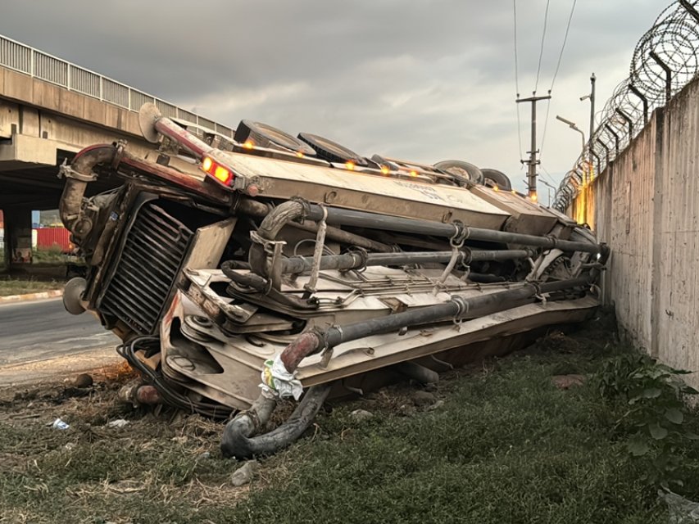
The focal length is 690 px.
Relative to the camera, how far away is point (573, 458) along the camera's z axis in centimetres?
382

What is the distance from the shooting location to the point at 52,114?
1955cm

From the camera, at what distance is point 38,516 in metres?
3.36

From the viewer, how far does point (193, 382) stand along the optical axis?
16.6 ft

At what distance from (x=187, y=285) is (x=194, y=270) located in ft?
0.43

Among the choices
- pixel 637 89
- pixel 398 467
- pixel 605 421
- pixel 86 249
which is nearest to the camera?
pixel 398 467

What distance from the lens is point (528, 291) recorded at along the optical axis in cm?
756

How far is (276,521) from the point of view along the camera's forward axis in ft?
10.3

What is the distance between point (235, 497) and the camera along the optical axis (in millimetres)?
3633

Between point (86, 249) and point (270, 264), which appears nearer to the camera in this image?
point (270, 264)

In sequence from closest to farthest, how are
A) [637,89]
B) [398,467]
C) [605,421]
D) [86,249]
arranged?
[398,467]
[605,421]
[86,249]
[637,89]

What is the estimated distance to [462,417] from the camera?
4639 mm

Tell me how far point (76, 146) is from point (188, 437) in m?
17.9

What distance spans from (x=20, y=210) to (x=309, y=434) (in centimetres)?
3478

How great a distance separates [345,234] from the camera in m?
6.15

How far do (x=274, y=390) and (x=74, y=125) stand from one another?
1860cm

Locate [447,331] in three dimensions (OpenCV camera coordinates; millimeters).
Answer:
(862, 613, 6109)

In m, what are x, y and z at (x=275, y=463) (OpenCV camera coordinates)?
(-0.44, 1.20, 4.09)

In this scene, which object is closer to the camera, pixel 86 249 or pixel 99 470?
pixel 99 470

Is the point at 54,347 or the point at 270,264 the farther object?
the point at 54,347

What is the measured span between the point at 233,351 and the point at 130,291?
149cm

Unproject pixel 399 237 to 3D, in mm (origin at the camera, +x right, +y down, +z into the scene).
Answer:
(510, -248, 7062)

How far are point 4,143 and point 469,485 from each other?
18.5m
